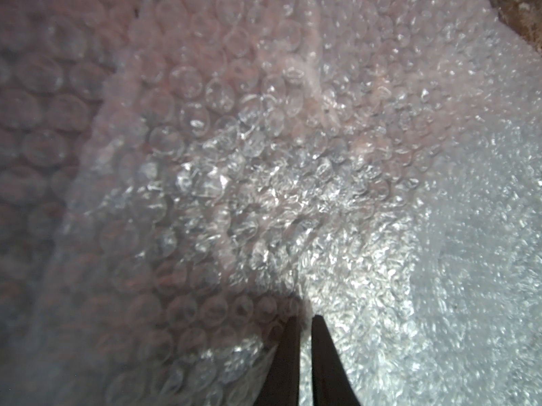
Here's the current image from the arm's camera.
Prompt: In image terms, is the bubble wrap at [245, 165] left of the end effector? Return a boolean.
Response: True

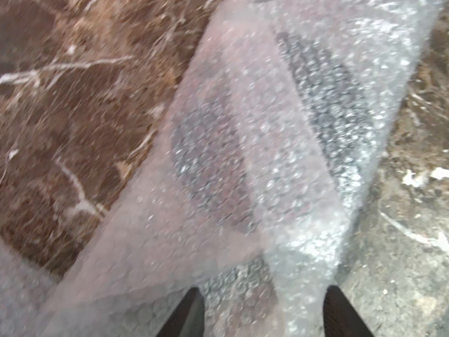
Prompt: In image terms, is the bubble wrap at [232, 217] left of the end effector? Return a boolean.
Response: True

